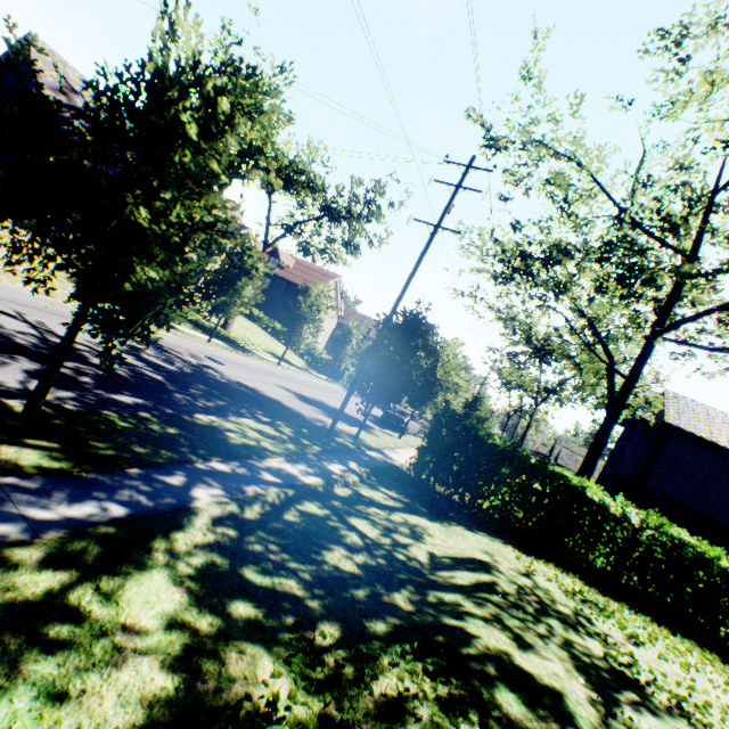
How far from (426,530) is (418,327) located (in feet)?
28.2

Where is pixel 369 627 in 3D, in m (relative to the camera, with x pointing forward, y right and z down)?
(4.91, 0.07, 3.54)

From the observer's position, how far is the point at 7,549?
11.4 feet

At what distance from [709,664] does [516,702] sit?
26.3 ft

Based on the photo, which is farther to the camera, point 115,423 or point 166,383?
point 166,383

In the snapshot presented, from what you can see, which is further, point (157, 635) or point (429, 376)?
point (429, 376)

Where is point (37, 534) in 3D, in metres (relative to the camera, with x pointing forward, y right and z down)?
(3.80, -3.42, 1.78)

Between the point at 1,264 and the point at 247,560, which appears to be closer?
the point at 247,560

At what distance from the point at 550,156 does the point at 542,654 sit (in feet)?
40.5

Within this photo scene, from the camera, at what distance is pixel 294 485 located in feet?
26.9

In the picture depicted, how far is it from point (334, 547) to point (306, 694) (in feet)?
9.91

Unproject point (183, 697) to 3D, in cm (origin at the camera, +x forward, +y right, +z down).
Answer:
(307, -152, 280)

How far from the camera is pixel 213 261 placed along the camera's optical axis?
19.5 feet

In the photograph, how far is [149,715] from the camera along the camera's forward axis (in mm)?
2836

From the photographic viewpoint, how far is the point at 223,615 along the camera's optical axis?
4.08 meters

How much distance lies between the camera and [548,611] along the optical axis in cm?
732

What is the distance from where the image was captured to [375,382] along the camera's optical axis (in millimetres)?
15555

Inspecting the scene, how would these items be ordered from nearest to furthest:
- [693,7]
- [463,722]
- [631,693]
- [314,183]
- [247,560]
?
[463,722] < [247,560] < [631,693] < [693,7] < [314,183]

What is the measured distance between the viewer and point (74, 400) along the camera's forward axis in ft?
23.4

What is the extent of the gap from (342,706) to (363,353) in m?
12.7

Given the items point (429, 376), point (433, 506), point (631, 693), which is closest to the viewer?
point (631, 693)

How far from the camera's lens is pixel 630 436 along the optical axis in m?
21.5

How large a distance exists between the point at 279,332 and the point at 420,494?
33949 millimetres
